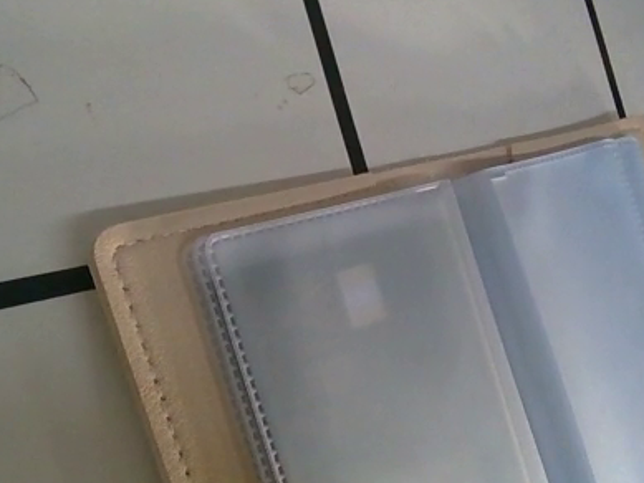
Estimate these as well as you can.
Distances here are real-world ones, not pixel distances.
Q: What is the distance between the point at (492, 116) and the point at (603, 197), measured point to point?
A: 1.4 inches.
Q: Estimate the distance between the camera and the point at (416, 22).
A: 6.2 inches.
Q: Does the point at (368, 262) lie beyond 2 inches of the camera? True or false?
A: True.
Q: For this image, determine the depth of the point at (603, 197).
A: 6.5 inches.
Q: Which is farther out, the point at (492, 116) or the point at (532, 382)?
A: The point at (492, 116).
Q: Is the point at (240, 58) at less than 3.3 inches from the camera? True or false?
A: False.
Q: Estimate the distance between the camera and the point at (232, 76).
A: 5.0 inches.
